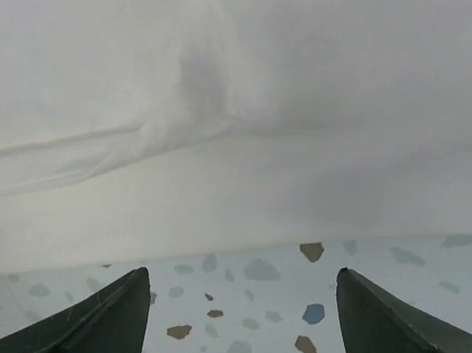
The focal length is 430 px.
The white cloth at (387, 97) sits 10cm from the gripper's fingertips.
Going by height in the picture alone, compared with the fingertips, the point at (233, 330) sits lower.
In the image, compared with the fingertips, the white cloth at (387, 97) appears higher.
